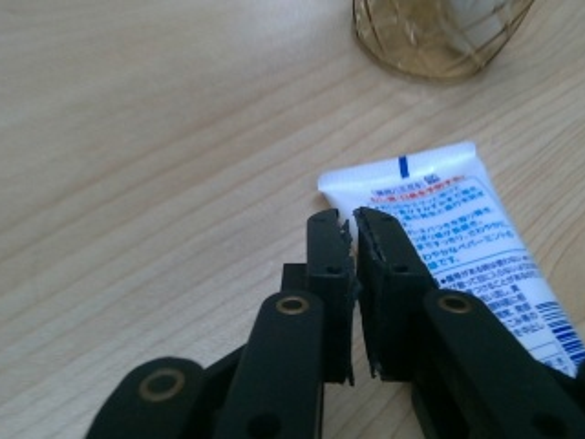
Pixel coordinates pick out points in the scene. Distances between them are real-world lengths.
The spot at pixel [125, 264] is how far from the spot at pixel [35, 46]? About 113 mm, straight-line.
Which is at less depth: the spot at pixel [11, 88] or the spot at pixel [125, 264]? The spot at pixel [125, 264].
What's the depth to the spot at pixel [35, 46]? Roughly 174 mm from the viewpoint.
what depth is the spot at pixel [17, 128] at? Close to 156 mm.
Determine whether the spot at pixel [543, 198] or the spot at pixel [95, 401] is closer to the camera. The spot at pixel [95, 401], by the look of it.
